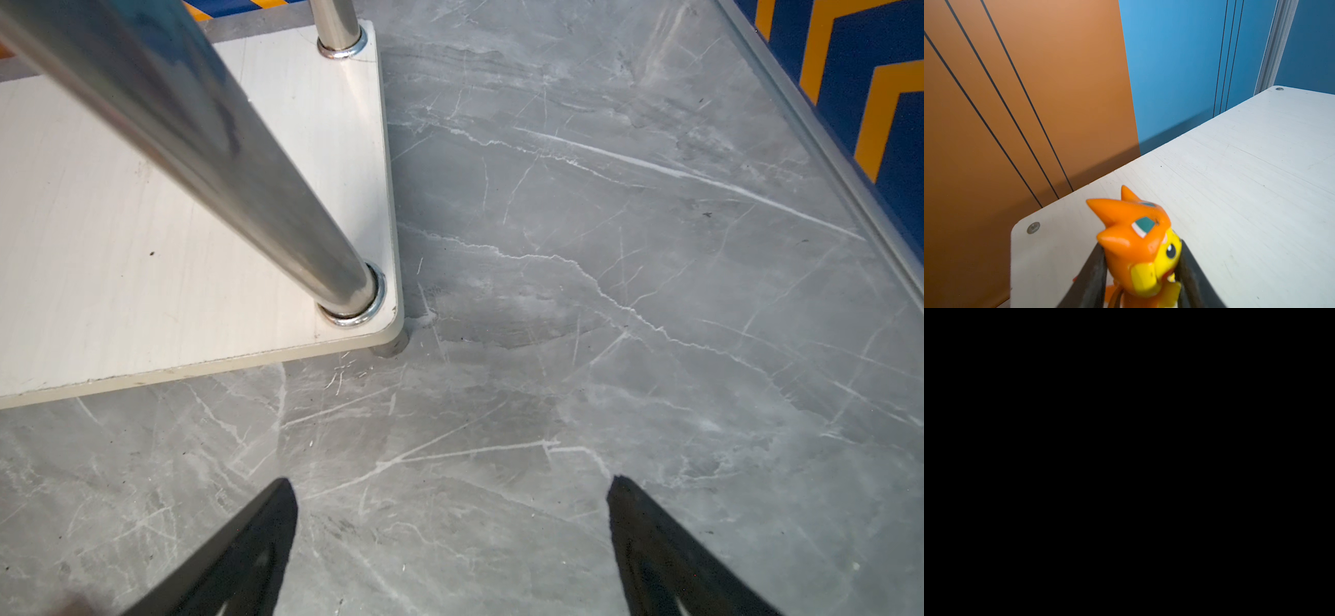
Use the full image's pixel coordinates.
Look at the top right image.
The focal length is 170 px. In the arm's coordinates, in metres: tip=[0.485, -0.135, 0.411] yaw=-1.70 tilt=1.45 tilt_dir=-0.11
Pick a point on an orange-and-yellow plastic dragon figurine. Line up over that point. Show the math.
Orange-and-yellow plastic dragon figurine: pixel (1135, 239)
Spot straight below the gripper: (1139, 250)
Offset right in the picture ≈ 0.002 m
Offset up in the picture ≈ -0.010 m (as if seen from straight overhead; perspective puts the point's pixel above the landing spot)
Picture right, in the arm's axes = (cos(yaw), sin(yaw)) = (cos(-1.70), sin(-1.70)) = (-0.129, -0.992)
Picture up, in the arm's axes = (-sin(yaw), cos(yaw)) = (0.992, -0.129)
Move = offset right · picture right + offset up · picture up = 0.002 · (-0.129, -0.992) + (-0.010) · (0.992, -0.129) = (-0.010, -0.001) m
Target = tip + move = (0.485, -0.135) + (-0.010, -0.001) = (0.475, -0.136) m
Distance to move = √((-0.010)² + (-0.001)²) = 0.010 m
Lined up before moving (within 0.02 m)? 0.010 < 0.02, so yes
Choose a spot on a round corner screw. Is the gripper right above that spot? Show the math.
Round corner screw: pixel (1032, 228)
Spot straight below the gripper: (1139, 250)
Offset right in the picture ≈ -0.112 m
Offset up in the picture ≈ 0.052 m
Picture right, in the arm's axes = (cos(yaw), sin(yaw)) = (cos(-1.70), sin(-1.70)) = (-0.129, -0.992)
Picture up, in the arm's axes = (-sin(yaw), cos(yaw)) = (0.992, -0.129)
Move = offset right · picture right + offset up · picture up = -0.112 · (-0.129, -0.992) + 0.052 · (0.992, -0.129) = (0.066, 0.104) m
Target = tip + move = (0.485, -0.135) + (0.066, 0.104) = (0.551, -0.031) m
Distance to move = √(0.066² + 0.104²) = 0.123 m
Lined up (within 0.02 m)? 0.123 ≥ 0.02, so no
